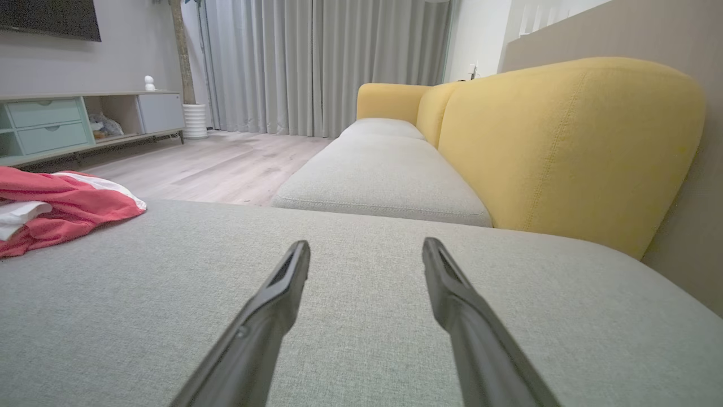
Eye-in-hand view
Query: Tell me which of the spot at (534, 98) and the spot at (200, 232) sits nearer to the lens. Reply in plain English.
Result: Pretty sure it's the spot at (200, 232).
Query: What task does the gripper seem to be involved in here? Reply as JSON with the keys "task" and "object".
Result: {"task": "possibly picking up or folding clothing on the sofa", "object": "red and white cloth"}
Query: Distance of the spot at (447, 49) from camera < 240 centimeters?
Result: no
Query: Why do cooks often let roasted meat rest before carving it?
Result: Resting helps the meat hold on to more of its juices when it is cut.
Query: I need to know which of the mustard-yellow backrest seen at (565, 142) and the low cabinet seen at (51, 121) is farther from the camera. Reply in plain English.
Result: Probably the low cabinet.
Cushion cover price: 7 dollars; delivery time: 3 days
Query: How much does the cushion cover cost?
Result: 7 dollars
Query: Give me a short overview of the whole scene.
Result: This is a living room seen from just above a grey seat, with a gripper's two jaws in the foreground. A sofa with a yellow back stretches away on the right, and some red and white fabric lies on the left. Behind them are a light wood floor, a low cabinet, a plant pot and long grey curtains.
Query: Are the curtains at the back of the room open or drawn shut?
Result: Drawn shut
